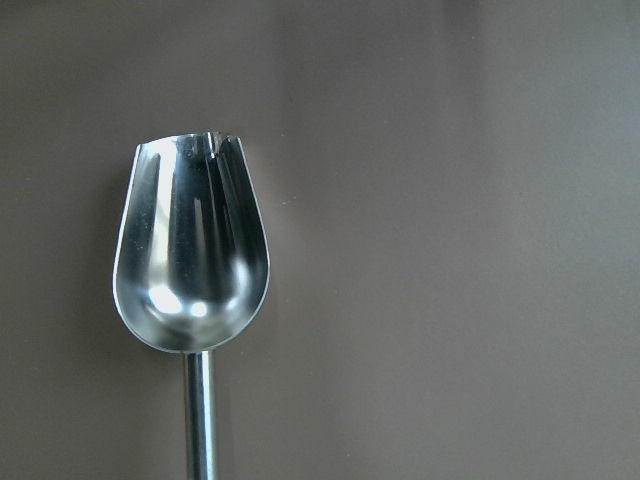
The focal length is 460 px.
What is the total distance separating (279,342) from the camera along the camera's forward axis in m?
0.317

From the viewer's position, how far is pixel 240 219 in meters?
0.302

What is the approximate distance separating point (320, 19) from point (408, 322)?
218mm

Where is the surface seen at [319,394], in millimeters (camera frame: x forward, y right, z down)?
(315, -1, 106)

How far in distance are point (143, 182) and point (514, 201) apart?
246 mm

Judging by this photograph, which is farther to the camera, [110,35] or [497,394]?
[110,35]

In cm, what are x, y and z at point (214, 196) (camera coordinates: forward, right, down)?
(30.2, -7.0, -2.8)

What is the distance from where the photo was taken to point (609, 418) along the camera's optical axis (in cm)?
30.3

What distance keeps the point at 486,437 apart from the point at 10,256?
0.354 meters

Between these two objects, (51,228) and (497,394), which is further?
(51,228)

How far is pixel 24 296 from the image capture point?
0.328 m

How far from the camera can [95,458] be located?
0.322 m

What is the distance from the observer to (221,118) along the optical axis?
0.324 meters

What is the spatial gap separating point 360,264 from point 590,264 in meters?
0.152

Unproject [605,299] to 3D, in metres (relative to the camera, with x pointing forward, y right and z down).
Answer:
(0.306, 0.188, 0.040)

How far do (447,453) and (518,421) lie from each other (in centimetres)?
5.2

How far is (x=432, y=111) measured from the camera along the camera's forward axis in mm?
316

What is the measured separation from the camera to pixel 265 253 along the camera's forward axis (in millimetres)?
303

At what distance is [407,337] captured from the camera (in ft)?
1.025

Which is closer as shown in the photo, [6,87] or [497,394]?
[497,394]

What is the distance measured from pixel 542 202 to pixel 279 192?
178 millimetres
